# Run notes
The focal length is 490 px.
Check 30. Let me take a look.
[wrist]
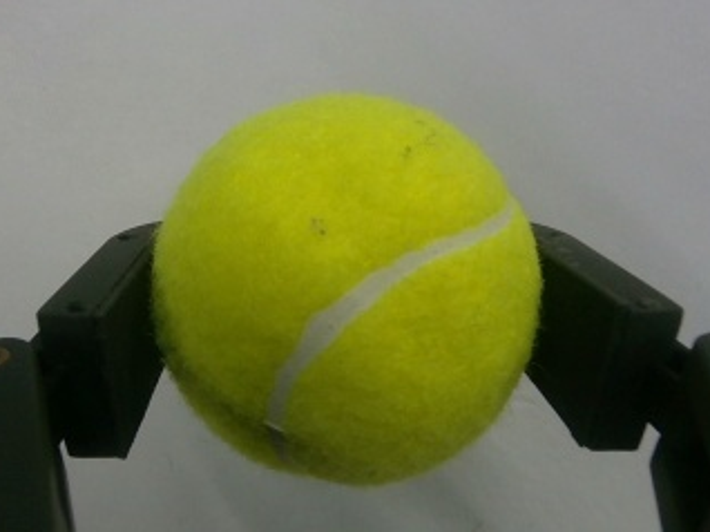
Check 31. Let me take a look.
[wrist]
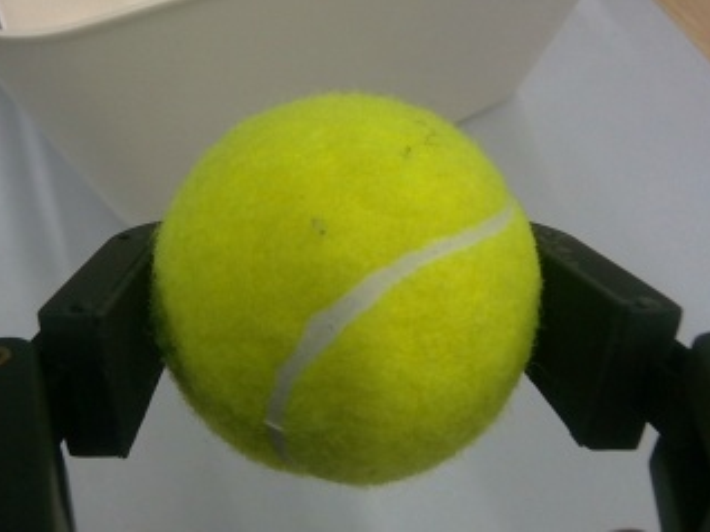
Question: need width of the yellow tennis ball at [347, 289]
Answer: 6.3 cm

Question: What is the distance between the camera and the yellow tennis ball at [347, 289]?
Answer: 6.4 cm

